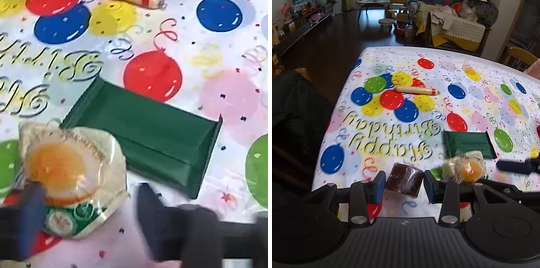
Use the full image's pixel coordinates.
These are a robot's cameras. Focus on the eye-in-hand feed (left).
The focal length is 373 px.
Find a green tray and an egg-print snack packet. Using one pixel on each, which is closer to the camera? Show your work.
Green tray: pixel (149, 134), depth ≈ 21.2 cm
Egg-print snack packet: pixel (71, 169), depth ≈ 15.5 cm
Depths: 15.5 < 21.2
Closer: egg-print snack packet
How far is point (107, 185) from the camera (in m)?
0.15
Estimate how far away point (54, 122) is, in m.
0.23
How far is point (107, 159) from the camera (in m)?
0.16
